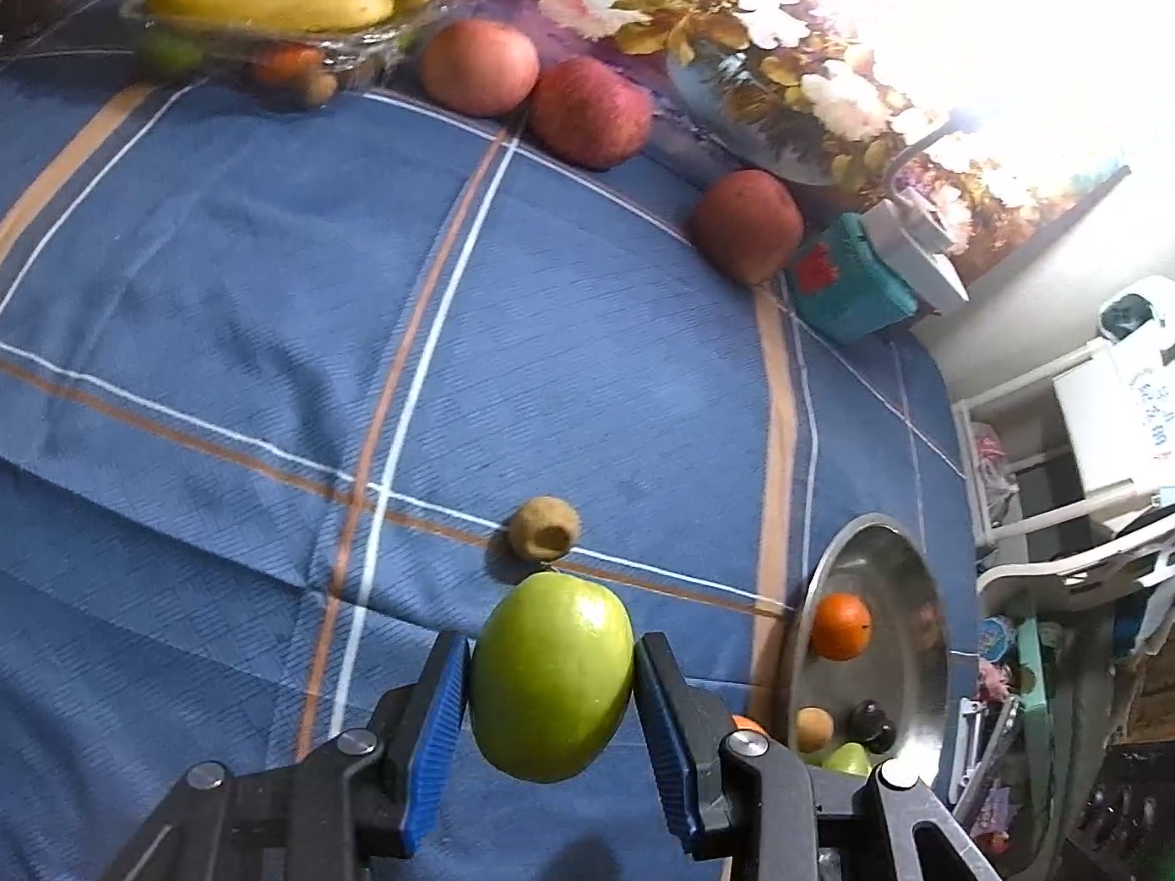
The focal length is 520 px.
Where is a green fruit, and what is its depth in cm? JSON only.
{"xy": [552, 666], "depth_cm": 10.2}
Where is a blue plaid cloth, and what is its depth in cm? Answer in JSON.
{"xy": [214, 383], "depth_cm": 15.6}
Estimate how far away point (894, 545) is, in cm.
29.4
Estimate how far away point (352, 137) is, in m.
0.20
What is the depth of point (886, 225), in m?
0.27
